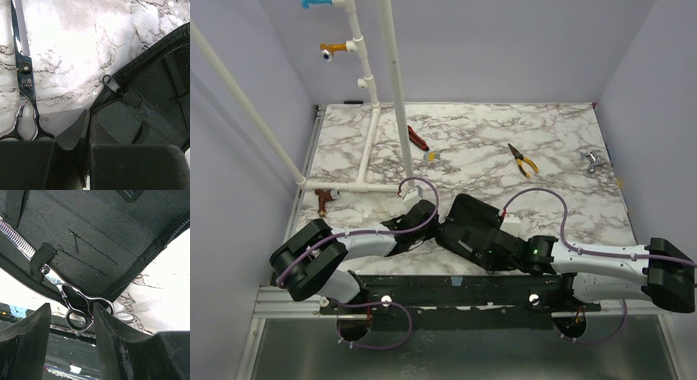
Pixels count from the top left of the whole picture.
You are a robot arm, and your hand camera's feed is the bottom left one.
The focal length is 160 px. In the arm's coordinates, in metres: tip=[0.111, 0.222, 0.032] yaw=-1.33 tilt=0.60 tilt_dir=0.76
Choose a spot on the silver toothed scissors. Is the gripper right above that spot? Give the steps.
Silver toothed scissors: at (54, 277)
Where the gripper would land: (76, 299)
Gap right in the picture: about -0.021 m
Gap up in the picture: about 0.025 m
Picture right, in the arm's axes = (cos(yaw), sin(yaw)) = (cos(-1.33), sin(-1.33)) = (0.238, -0.971)
Picture up, in the arm's axes = (-sin(yaw), cos(yaw)) = (0.971, 0.238)
Move = gap right * picture right + gap up * picture up = -0.021 * (0.238, -0.971) + 0.025 * (0.971, 0.238) = (0.019, 0.026) m
Goal = tip + move = (0.111, 0.222) + (0.019, 0.026) = (0.130, 0.248) m
Distance to move = sqrt(0.019^2 + 0.026^2) = 0.032 m
Lined up (within 0.02 m)? 0.032 >= 0.02, so no
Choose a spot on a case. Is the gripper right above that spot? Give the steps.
Case: at (108, 233)
Where the gripper would land: (76, 299)
Gap right in the picture: about 0.030 m
Gap up in the picture: about 0.066 m
Picture right, in the arm's axes = (cos(yaw), sin(yaw)) = (cos(-1.33), sin(-1.33)) = (0.238, -0.971)
Picture up, in the arm's axes = (-sin(yaw), cos(yaw)) = (0.971, 0.238)
Move = gap right * picture right + gap up * picture up = 0.030 * (0.238, -0.971) + 0.066 * (0.971, 0.238) = (0.071, -0.013) m
Goal = tip + move = (0.111, 0.222) + (0.071, -0.013) = (0.182, 0.209) m
Distance to move = sqrt(0.071^2 + (-0.013)^2) = 0.072 m
Lined up (within 0.02 m)? 0.072 >= 0.02, so no
